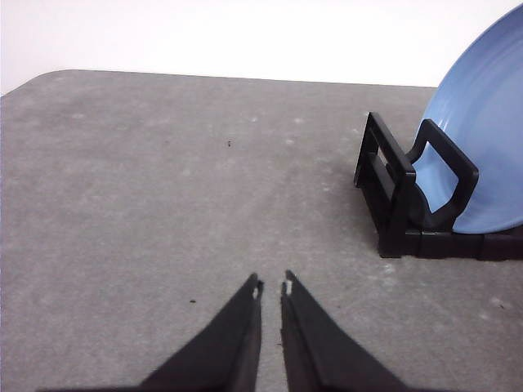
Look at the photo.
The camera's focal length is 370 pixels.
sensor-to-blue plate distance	36.0 centimetres
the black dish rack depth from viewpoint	28.8 centimetres
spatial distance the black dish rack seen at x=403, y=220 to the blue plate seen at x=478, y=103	16.2 centimetres
